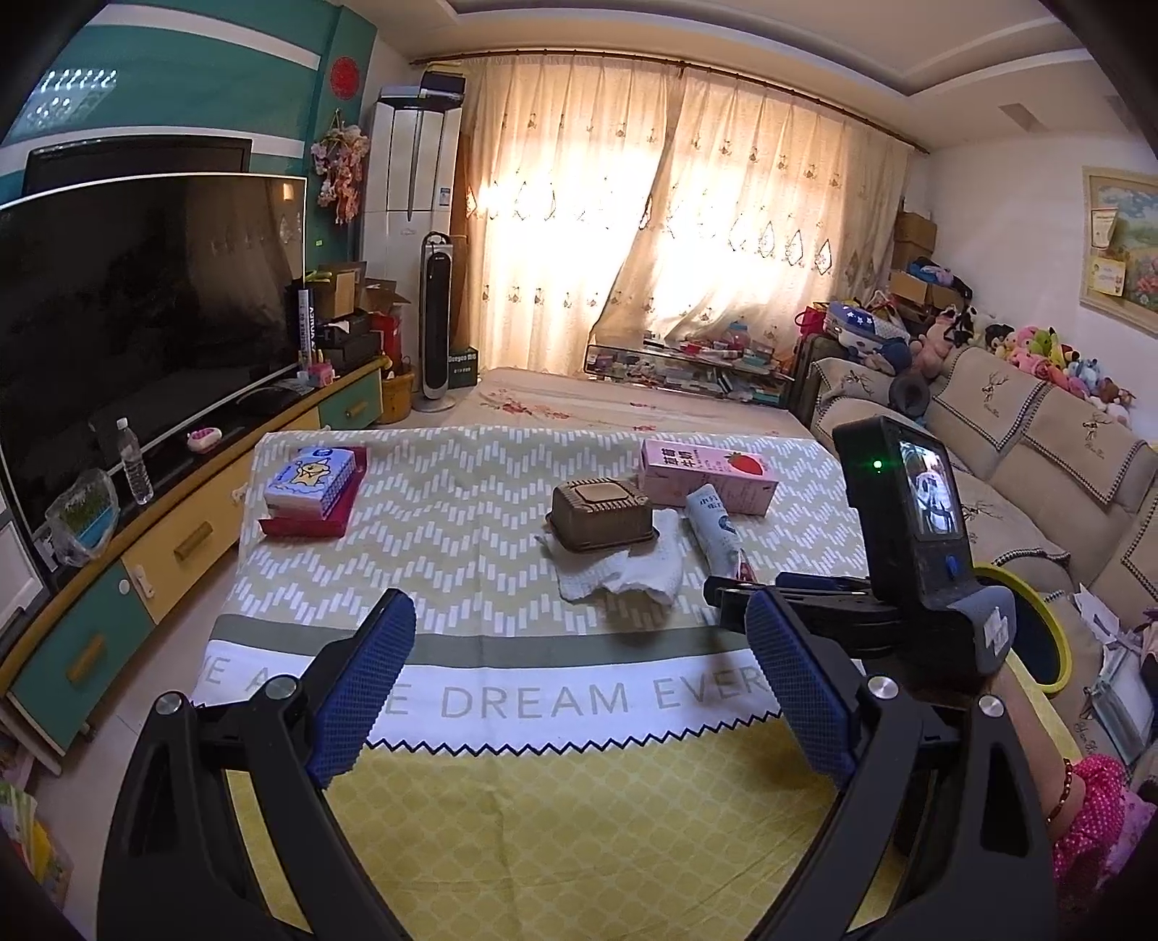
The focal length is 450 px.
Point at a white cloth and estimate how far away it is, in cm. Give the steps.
Pixel: (649, 567)
Edges: (558, 579), (681, 554)
Span in pixels = sqrt((681 - 558)^2 + (579 - 554)^2) = 126 px
Physical span: about 8.4 cm
Depth = focal length * physical span / span in pixels = 450 * 8.4 / 126 = 30.0 cm
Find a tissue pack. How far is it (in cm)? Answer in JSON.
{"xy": [307, 488], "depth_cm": 28.6}
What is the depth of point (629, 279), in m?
2.580
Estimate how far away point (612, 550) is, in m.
0.291
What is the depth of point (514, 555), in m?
0.303
